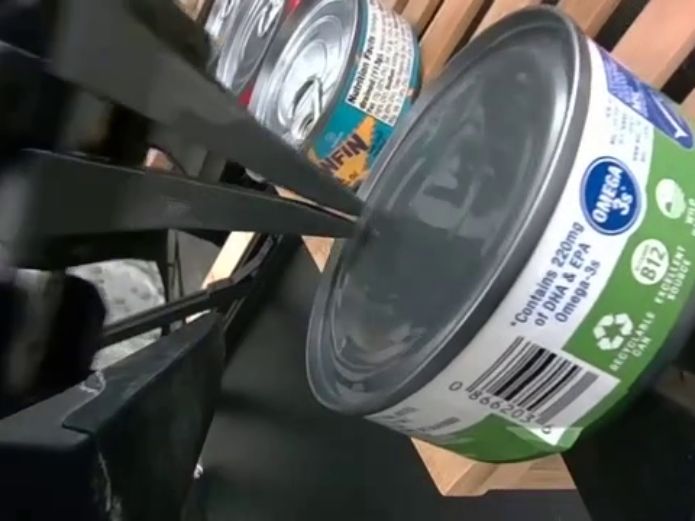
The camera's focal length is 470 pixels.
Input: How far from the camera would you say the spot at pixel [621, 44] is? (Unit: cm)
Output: 11.6 centimetres.
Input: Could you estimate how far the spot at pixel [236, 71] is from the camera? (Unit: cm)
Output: 26.2 centimetres.
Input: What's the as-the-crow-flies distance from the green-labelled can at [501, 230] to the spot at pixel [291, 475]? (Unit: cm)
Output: 45.7 centimetres.
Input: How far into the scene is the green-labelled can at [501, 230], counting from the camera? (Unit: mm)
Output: 67 millimetres.
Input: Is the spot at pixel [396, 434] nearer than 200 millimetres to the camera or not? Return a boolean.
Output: False
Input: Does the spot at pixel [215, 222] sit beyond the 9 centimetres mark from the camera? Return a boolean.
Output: True
